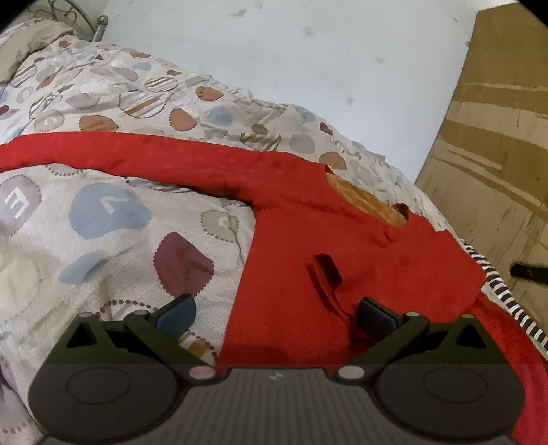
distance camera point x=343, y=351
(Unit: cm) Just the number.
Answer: 12.1
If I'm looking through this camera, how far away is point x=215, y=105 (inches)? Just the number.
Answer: 17.0
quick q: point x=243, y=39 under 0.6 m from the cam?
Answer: no
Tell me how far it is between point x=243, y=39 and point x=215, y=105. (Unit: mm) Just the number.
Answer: 1051
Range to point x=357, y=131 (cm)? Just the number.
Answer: 131.7
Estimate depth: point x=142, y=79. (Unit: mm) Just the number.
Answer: 437
